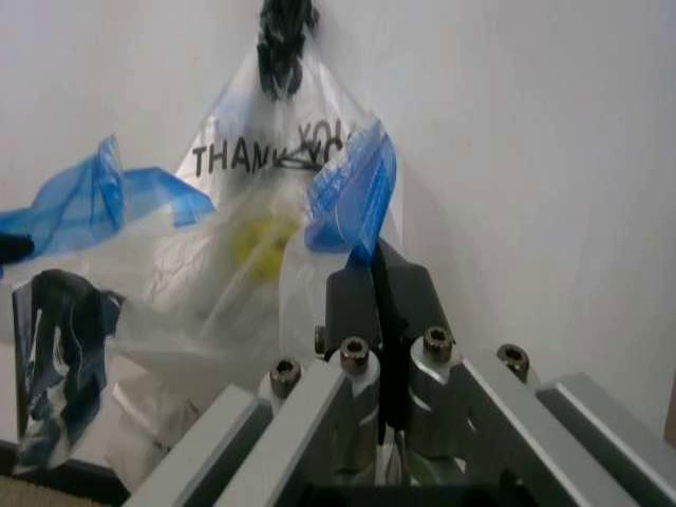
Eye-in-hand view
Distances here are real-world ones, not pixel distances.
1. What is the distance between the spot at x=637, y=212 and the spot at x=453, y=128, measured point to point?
roughly 22.0 cm
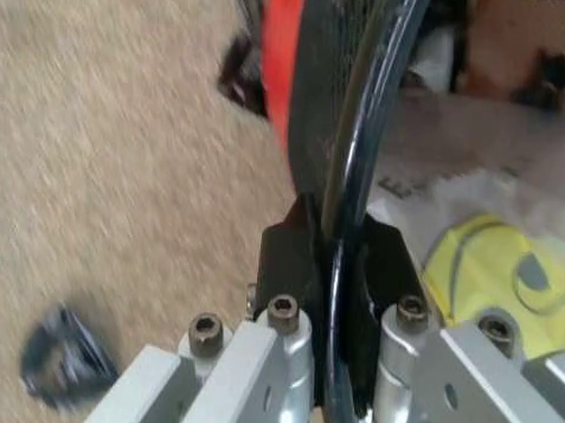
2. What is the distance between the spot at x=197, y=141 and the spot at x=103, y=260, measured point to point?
roughly 11.2 cm
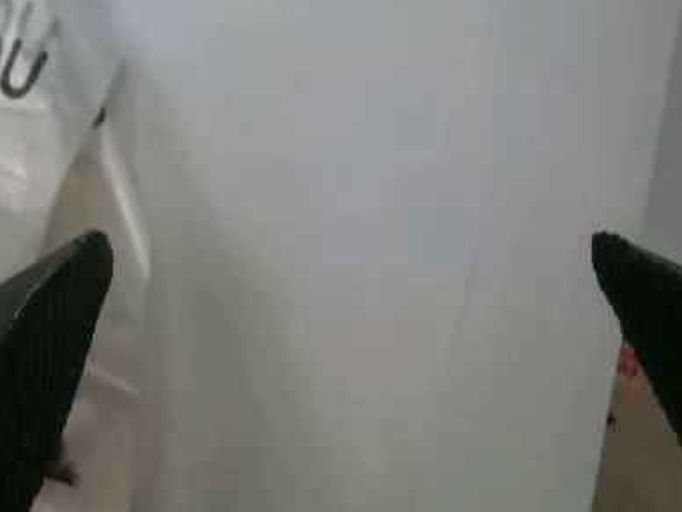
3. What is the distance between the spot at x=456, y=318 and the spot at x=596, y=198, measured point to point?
roughly 12.0 cm
